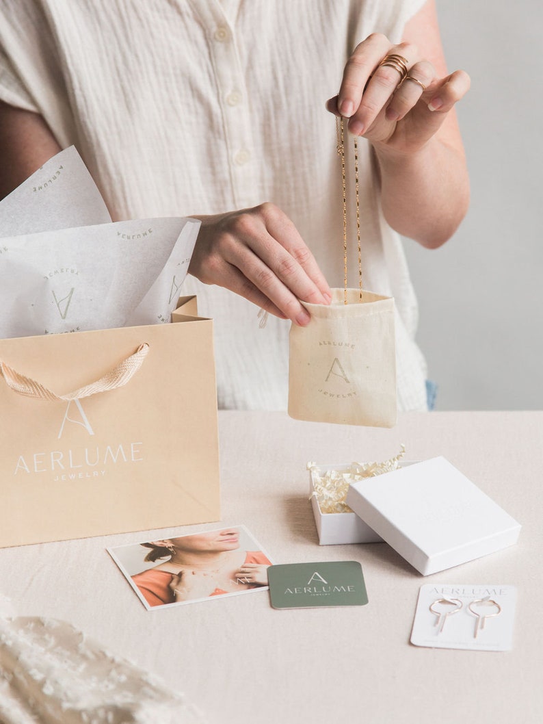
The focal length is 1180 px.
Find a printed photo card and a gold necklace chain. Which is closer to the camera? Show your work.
Printed photo card: at (194, 566), depth ≈ 78.2 cm
Gold necklace chain: at (345, 203), depth ≈ 94.6 cm
Comparison: 78.2 < 94.6
Closer to the camera: printed photo card
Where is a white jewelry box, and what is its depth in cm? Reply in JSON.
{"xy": [433, 514], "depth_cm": 78.0}
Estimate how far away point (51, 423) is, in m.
0.782
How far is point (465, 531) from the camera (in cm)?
77.3
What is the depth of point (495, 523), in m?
0.783
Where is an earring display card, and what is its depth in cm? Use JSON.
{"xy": [465, 616], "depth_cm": 72.3}
